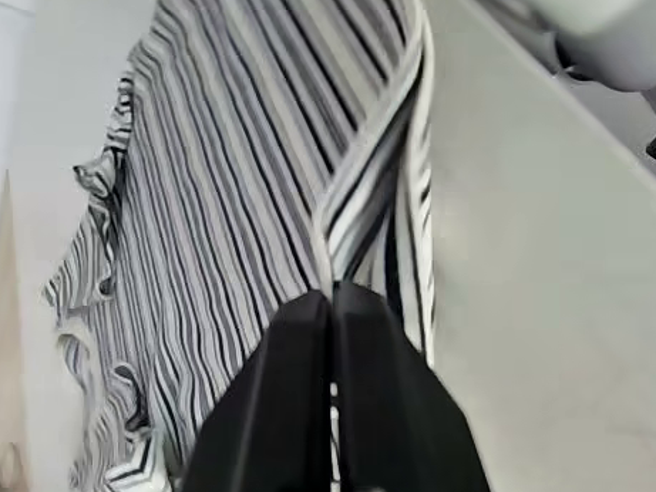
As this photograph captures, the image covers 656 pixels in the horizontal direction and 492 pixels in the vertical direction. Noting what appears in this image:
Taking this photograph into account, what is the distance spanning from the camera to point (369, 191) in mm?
135

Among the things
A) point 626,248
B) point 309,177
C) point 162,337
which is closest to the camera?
point 626,248

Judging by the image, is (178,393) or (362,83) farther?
(178,393)

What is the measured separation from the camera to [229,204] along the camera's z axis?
222mm

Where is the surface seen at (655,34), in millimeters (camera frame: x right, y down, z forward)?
(104, -67, 149)

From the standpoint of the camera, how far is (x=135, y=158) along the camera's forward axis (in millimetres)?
318

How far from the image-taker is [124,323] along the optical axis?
30.7cm

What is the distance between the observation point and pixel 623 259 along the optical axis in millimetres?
126

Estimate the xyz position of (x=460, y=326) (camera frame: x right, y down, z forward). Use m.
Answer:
(0.046, 0.028, 0.153)

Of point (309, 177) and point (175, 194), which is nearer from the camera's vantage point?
point (309, 177)

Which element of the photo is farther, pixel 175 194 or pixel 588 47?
pixel 175 194

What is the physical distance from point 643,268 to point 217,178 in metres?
0.187

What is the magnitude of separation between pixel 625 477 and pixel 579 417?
0.059 ft

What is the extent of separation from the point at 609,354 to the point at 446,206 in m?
0.069

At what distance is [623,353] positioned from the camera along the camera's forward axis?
0.123 m

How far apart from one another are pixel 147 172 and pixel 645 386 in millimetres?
294

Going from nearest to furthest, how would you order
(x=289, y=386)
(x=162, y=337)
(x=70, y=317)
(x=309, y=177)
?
(x=289, y=386)
(x=309, y=177)
(x=162, y=337)
(x=70, y=317)

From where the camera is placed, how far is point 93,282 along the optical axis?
0.358 meters

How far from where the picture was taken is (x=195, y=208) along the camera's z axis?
0.247 metres

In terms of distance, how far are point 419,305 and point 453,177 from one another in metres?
0.056

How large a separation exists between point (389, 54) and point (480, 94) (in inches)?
1.37

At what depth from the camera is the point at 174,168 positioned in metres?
0.269

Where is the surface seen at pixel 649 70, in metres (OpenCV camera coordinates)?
(0.108, -0.059, 0.158)
